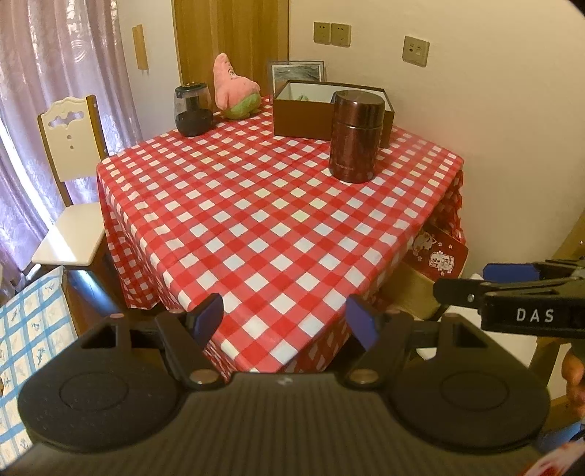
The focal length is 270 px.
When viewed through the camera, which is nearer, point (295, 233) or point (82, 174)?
point (295, 233)

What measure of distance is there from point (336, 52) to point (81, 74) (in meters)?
1.32

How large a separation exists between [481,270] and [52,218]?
2.23m

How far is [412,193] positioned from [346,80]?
1.893 ft

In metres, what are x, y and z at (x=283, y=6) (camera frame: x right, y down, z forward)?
(-0.004, -0.898, 0.817)

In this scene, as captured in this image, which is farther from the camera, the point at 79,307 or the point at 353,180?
the point at 79,307

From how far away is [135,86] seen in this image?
3.815 feet

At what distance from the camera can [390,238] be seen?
0.46 metres

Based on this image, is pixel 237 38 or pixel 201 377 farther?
pixel 237 38

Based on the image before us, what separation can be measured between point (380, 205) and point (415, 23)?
0.62m

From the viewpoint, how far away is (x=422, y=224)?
50.2 centimetres

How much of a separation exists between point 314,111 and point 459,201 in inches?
21.93

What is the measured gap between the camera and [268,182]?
60.2 centimetres

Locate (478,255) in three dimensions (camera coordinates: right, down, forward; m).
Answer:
(0.719, 0.084, 0.824)

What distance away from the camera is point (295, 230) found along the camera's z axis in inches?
19.30

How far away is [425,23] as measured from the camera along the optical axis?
1.826 feet

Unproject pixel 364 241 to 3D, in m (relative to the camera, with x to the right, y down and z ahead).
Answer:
(0.141, 0.016, 0.466)

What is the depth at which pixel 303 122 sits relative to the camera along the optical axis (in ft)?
2.36

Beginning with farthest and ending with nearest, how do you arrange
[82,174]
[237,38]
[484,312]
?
1. [82,174]
2. [237,38]
3. [484,312]

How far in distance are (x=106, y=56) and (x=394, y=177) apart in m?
1.58

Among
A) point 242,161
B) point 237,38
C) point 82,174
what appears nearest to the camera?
point 242,161

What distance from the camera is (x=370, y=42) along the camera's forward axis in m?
0.73

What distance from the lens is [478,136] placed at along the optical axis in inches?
25.15
